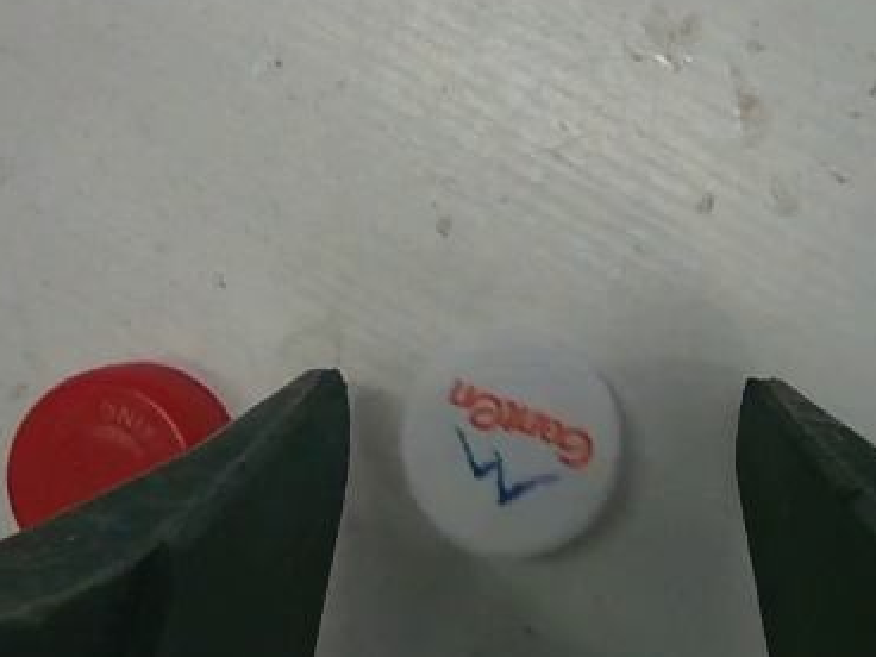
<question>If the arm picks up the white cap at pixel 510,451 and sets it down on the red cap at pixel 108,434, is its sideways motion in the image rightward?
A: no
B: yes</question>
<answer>A: no</answer>
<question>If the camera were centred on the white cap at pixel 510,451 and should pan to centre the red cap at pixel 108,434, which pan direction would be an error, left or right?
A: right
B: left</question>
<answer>A: right</answer>
